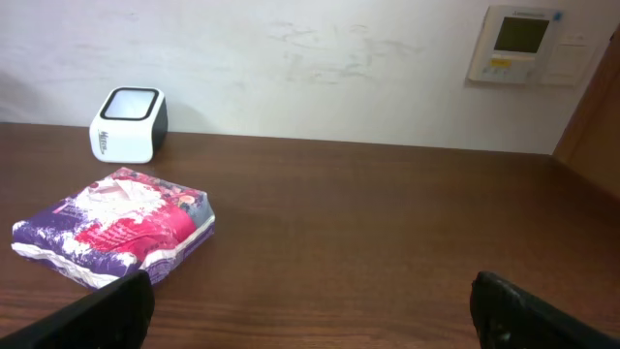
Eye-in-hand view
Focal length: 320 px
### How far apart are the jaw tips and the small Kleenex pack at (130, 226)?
9.3 in

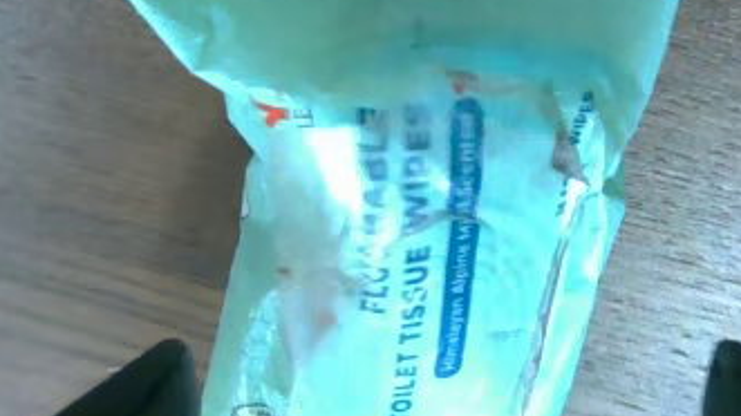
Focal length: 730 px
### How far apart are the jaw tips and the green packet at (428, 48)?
1.7 in

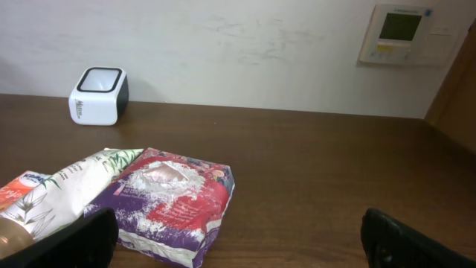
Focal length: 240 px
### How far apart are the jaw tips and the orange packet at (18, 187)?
13.2 in

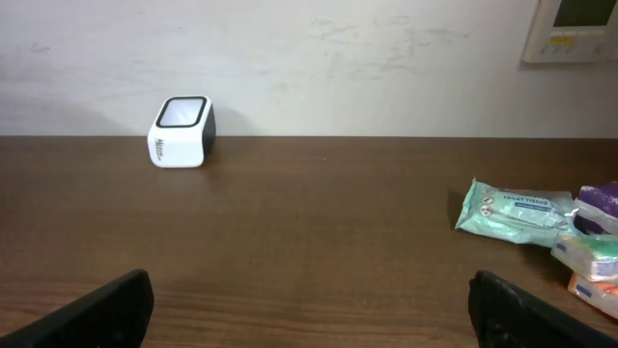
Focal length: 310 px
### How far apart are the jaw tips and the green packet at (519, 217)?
13.3 in

